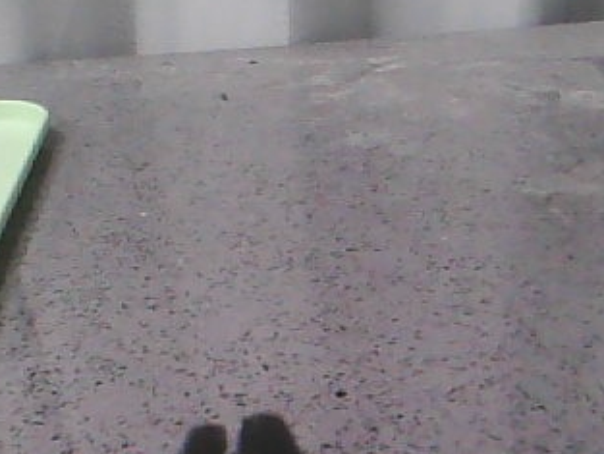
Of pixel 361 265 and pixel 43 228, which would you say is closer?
pixel 361 265

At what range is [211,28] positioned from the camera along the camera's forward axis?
65.5cm

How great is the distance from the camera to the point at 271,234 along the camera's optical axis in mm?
379

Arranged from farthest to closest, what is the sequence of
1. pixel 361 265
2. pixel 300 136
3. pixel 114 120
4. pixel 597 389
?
pixel 114 120 → pixel 300 136 → pixel 361 265 → pixel 597 389

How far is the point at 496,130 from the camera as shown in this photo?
481 mm

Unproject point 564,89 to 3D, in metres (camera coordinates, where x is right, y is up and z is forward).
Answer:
(0.143, 0.075, 0.536)

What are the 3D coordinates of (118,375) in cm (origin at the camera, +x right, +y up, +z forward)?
(-5.7, -4.6, 29.0)

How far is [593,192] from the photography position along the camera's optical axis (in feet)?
1.337

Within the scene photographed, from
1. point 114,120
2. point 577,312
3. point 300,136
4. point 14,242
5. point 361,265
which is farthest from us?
point 114,120

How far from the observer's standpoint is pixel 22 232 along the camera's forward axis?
1.266 feet

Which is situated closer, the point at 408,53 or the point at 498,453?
the point at 498,453

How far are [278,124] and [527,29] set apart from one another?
9.41 inches

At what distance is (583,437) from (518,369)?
0.033 meters

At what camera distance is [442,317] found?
31.7 centimetres

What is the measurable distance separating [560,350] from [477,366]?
0.027 meters

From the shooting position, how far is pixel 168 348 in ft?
0.995

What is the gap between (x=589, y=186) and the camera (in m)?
0.412

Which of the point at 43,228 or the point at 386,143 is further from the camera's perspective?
the point at 386,143

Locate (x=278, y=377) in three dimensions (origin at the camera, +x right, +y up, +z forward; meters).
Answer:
(-0.007, -0.046, 0.287)

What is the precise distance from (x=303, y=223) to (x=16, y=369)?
0.139m

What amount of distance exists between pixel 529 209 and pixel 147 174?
0.173 metres

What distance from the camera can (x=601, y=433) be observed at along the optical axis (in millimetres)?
261

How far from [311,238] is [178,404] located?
0.385 ft
